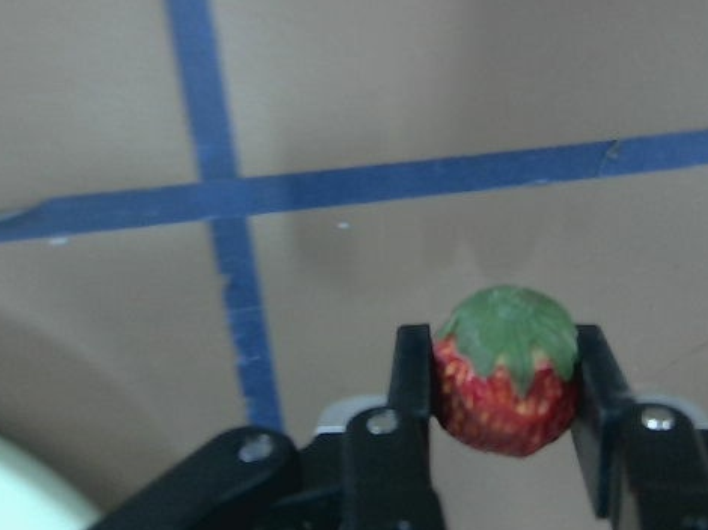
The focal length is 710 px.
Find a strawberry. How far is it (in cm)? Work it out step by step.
Position in the image: (506, 351)
Opposite edges: (505, 286), (505, 453)
Apparent size = 453 − 286 = 167 px
Actual size ≈ 3.4 cm
Depth = focal length × actual size / apparent size = 710 × 3.4 / 167 = 14.5 cm
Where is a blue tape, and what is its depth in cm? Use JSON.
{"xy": [677, 149], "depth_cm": 17.5}
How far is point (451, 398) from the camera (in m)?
0.14
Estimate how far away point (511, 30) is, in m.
0.16
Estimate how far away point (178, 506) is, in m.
0.09
